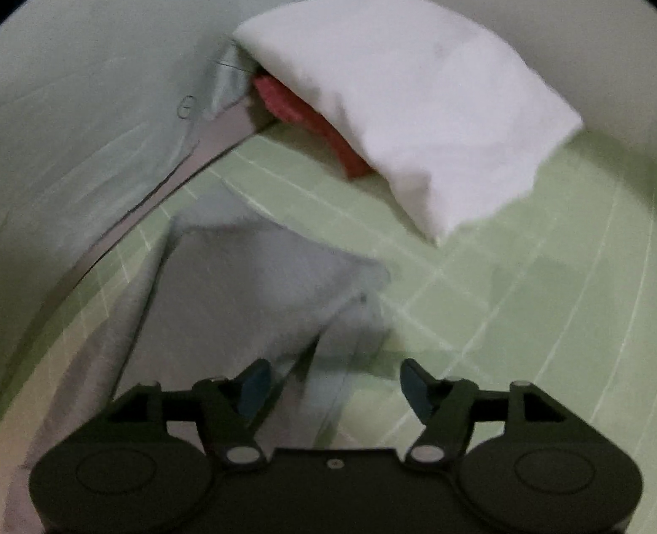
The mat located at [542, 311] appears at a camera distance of 164 millimeters.
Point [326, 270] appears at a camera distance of 215 millimeters.
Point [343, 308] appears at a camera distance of 193 millimeters.
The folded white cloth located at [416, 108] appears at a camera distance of 215 millimeters.
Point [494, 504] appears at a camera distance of 35 millimeters.
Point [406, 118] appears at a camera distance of 213 millimeters.
